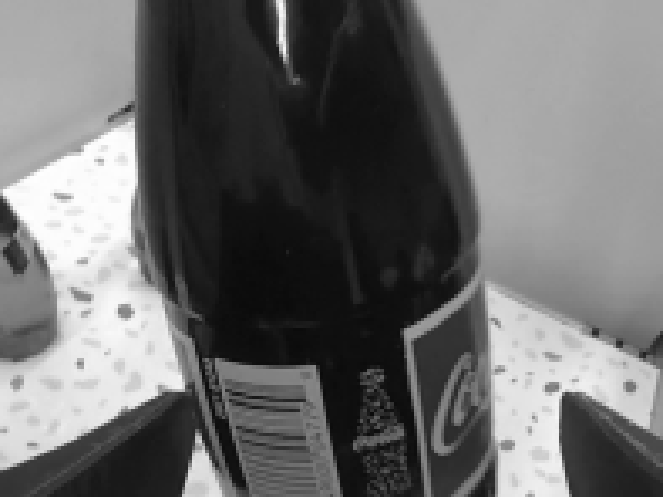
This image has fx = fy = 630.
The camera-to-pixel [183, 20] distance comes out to 9.1 cm.
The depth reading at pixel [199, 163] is 9.5 cm.
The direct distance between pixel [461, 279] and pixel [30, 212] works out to 67.1 cm.
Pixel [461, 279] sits 10.6 cm from the camera.
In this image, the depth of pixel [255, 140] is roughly 9.1 cm.
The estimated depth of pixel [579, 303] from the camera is 71.7 cm.
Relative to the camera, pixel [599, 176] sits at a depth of 62.8 cm.
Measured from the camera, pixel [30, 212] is 68.9 cm away.
